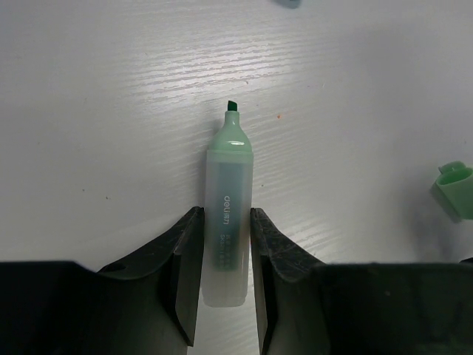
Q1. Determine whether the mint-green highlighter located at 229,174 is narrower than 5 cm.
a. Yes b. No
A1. a.

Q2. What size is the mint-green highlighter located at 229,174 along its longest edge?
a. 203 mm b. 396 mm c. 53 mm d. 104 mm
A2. d.

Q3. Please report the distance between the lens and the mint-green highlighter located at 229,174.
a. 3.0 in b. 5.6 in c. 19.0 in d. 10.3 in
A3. b.

